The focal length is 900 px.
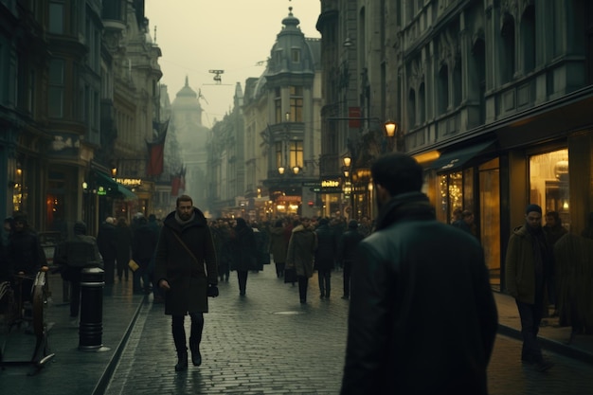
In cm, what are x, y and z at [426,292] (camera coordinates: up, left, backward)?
(-38, -52, -359)

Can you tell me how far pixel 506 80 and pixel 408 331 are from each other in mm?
17964

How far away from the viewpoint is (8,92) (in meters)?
23.4

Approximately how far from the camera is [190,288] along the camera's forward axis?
9.66 metres

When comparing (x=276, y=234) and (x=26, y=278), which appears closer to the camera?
(x=26, y=278)

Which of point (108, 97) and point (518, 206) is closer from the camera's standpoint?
point (518, 206)

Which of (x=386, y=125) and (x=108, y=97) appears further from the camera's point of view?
(x=108, y=97)

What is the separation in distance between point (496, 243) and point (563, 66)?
5.97 m

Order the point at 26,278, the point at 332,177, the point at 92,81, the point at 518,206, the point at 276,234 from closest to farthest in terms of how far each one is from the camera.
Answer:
1. the point at 26,278
2. the point at 518,206
3. the point at 276,234
4. the point at 92,81
5. the point at 332,177

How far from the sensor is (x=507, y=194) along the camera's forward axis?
65.5 ft

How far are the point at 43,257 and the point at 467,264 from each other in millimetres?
9751

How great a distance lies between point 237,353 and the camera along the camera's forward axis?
444 inches

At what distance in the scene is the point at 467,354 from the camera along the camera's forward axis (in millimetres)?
3598

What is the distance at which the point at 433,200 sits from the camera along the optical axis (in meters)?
28.4

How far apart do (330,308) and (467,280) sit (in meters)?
13.8

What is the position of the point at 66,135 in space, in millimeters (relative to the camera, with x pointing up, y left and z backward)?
(2233, 8331, -32469)

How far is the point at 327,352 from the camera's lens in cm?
1129

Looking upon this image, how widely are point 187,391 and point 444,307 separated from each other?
5.49 m

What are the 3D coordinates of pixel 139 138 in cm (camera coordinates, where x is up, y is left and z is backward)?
(442, 1179, -6731)

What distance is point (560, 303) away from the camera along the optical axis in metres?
12.0

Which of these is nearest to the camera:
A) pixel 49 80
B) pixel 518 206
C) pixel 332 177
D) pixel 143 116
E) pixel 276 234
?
pixel 518 206

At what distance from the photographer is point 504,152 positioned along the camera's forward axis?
2017 cm

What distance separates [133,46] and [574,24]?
2286 inches
